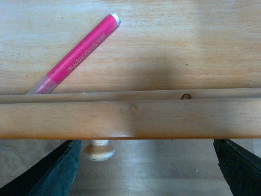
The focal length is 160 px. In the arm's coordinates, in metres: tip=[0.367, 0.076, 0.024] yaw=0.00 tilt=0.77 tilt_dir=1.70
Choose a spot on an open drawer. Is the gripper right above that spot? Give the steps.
Open drawer: pixel (130, 118)
Spot straight below the gripper: (143, 136)
Error right in the picture: about -0.004 m
Error up in the picture: about 0.006 m
Picture right, in the arm's axes = (cos(yaw), sin(yaw)) = (cos(0.00), sin(0.00)) = (1.000, 0.000)
Picture up, in the arm's axes = (-sin(yaw), cos(yaw)) = (0.000, 1.000)
Move = error right * picture right + error up * picture up = -0.004 * (1.000, 0.000) + 0.006 * (0.000, 1.000) = (-0.004, 0.006) m
New position = tip + move = (0.367, 0.076) + (-0.004, 0.006) = (0.363, 0.082) m
Length of the move = sqrt((-0.004)^2 + 0.006^2) = 0.007 m
Lined up (within 0.02 m)? 0.007 < 0.02, so yes
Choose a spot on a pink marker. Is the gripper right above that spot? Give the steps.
Pink marker: pixel (77, 52)
Spot straight below the gripper: (143, 136)
Error right in the picture: about -0.062 m
Error up in the picture: about 0.074 m
Picture right, in the arm's axes = (cos(yaw), sin(yaw)) = (cos(0.00), sin(0.00)) = (1.000, 0.000)
Picture up, in the arm's axes = (-sin(yaw), cos(yaw)) = (0.000, 1.000)
Move = error right * picture right + error up * picture up = -0.062 * (1.000, 0.000) + 0.074 * (0.000, 1.000) = (-0.062, 0.074) m
New position = tip + move = (0.367, 0.076) + (-0.062, 0.074) = (0.305, 0.150) m
Length of the move = sqrt((-0.062)^2 + 0.074^2) = 0.097 m
Lined up (within 0.02 m)? 0.097 >= 0.02, so no
